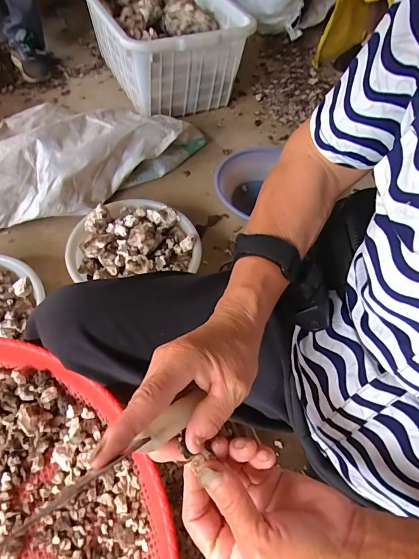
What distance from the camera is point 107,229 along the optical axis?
0.879 metres

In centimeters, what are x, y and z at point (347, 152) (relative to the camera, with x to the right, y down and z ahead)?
(11.8, -10.9, 31.3)

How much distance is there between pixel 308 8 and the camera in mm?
1539

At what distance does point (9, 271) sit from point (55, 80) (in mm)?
847

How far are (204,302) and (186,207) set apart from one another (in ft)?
2.209

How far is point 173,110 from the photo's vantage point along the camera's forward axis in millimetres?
1197

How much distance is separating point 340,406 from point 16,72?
1.551 metres

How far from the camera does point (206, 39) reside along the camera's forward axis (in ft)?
3.453

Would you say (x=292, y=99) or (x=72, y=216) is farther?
(x=292, y=99)

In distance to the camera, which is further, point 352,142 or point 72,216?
point 72,216

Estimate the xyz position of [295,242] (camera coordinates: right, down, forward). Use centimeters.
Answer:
(7.7, -3.4, 32.9)

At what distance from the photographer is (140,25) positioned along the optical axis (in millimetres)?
1061

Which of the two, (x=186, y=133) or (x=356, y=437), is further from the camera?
(x=186, y=133)

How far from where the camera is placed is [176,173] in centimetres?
109.8

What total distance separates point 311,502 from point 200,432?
0.284 ft

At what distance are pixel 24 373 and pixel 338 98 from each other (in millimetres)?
451

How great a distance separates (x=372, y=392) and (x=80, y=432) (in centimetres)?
31.2

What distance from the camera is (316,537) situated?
0.725ft

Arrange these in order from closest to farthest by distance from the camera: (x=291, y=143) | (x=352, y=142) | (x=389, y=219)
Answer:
1. (x=389, y=219)
2. (x=352, y=142)
3. (x=291, y=143)

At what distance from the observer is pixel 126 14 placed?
1.030m

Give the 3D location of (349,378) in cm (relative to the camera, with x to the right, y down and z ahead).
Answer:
(11.7, 8.3, 31.6)

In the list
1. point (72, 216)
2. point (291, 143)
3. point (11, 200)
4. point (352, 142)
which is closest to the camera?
point (352, 142)

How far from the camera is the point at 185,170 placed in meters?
1.109
